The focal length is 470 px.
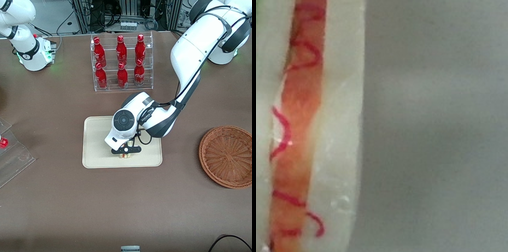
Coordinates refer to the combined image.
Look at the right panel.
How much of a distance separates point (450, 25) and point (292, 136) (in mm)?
90

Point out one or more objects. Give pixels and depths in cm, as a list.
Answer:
- sandwich (273, 154): 11.7 cm

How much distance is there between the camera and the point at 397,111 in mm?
192

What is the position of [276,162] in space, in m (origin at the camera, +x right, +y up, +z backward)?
(-0.027, -0.009, -0.117)

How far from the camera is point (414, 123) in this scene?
0.20m

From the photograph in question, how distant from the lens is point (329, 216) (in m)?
0.12

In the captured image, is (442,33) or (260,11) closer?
(260,11)

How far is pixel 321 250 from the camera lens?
115mm

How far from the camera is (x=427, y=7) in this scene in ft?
0.58

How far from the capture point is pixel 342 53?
5.11 inches

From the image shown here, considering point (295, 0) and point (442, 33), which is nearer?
point (295, 0)

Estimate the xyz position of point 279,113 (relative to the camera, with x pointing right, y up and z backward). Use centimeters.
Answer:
(-2.7, 0.3, -12.0)

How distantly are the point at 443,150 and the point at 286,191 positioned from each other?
3.92 inches

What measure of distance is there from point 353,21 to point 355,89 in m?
0.02

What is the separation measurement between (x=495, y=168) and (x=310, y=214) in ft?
0.38

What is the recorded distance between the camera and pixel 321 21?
0.443 feet

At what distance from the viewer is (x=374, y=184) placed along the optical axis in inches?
8.00
